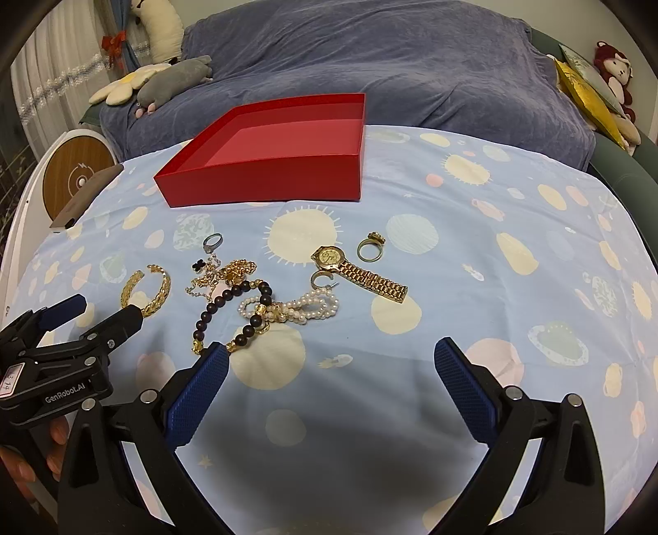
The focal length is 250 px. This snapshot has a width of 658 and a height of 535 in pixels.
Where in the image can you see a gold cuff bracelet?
(158, 294)

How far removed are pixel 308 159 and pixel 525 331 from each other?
0.22 m

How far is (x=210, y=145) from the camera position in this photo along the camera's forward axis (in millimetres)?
333

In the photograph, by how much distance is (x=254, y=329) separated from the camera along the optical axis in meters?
0.15

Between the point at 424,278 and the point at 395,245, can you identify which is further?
the point at 395,245

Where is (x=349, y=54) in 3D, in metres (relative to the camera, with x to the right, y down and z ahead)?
(0.086, -0.916, 0.802)

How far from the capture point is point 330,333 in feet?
0.52

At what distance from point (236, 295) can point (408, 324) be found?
0.13 meters

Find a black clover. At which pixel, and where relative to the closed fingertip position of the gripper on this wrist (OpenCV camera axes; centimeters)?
(199, 265), offset (-11.7, -3.8, 7.5)

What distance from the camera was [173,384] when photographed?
7.1 cm

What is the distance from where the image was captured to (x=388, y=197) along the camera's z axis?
0.24 m

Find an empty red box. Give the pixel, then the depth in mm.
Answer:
[263, 181], 229 mm

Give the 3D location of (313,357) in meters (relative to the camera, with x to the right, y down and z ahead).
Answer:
(-0.010, 0.055, 0.149)

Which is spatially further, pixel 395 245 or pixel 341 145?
pixel 341 145

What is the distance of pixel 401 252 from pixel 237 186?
0.17 meters

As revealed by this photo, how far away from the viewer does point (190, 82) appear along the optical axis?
858mm

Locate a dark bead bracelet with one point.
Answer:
(235, 313)

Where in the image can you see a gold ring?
[371, 248]

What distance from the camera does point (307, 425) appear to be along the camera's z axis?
12.3 cm

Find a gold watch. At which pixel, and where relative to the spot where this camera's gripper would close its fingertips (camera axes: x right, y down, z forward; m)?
(358, 270), offset (0.020, -0.034, 0.059)

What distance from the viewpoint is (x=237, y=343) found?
14.9cm

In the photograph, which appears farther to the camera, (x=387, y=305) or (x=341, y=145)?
(x=341, y=145)

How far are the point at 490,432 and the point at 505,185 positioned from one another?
0.30 m
